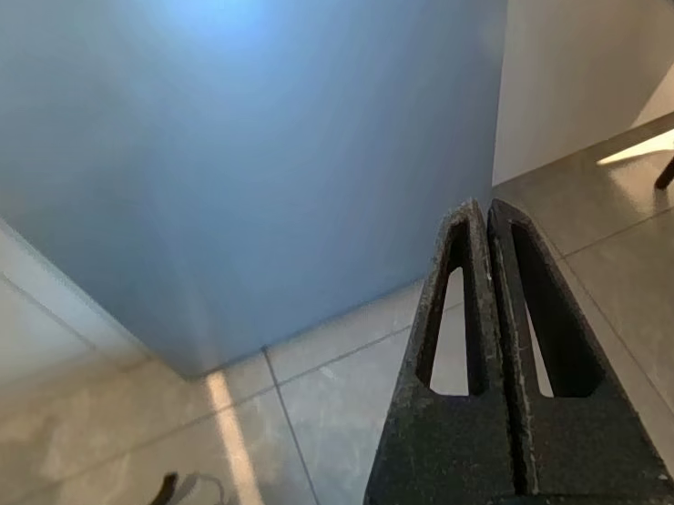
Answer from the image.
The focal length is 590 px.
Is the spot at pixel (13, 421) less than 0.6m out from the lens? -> No
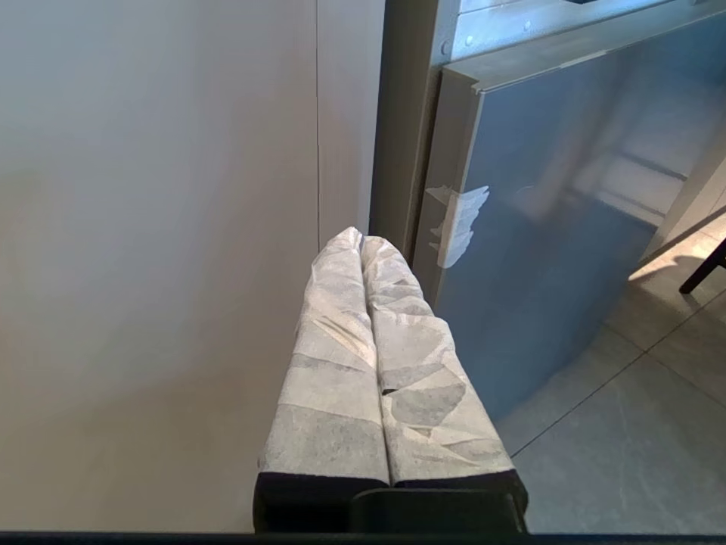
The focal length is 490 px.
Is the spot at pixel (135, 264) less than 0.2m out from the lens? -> No
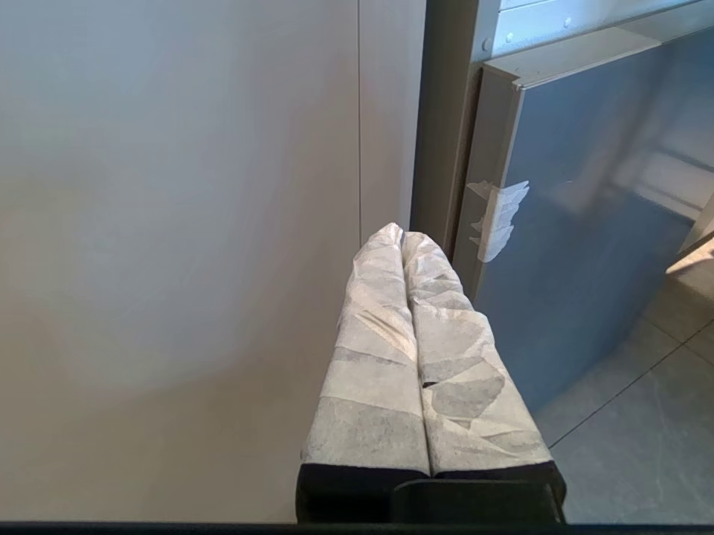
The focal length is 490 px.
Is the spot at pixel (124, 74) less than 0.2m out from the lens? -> No
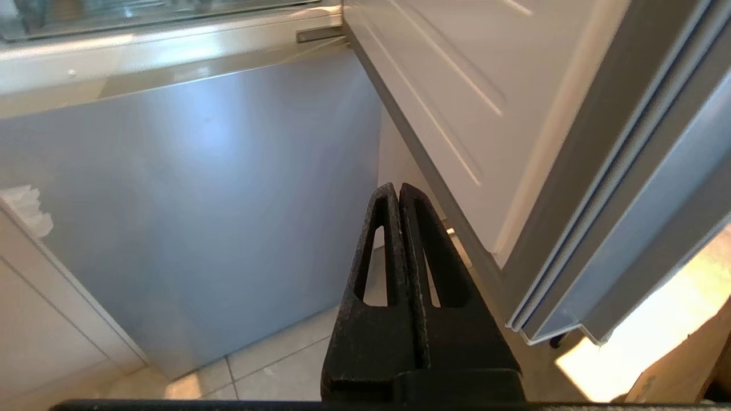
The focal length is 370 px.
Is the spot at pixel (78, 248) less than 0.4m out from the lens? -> No
